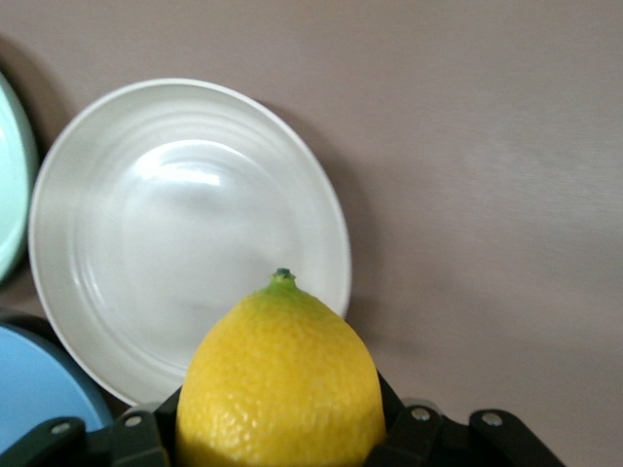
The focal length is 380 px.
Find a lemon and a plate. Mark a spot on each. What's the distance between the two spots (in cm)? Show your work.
Lemon: pixel (282, 389), depth ≈ 9.6 cm
Plate: pixel (178, 192), depth ≈ 22.7 cm
Gap across the image ≈ 9.9 cm
Depth gap = 22.7 − 9.6 = 13.1 cm
Straight-line distance = √(gap across the image² + depth gap²) = √(9.9² + 13.1²) = 16.4 cm
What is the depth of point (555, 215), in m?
0.195
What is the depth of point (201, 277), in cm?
23.4
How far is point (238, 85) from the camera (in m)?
0.217
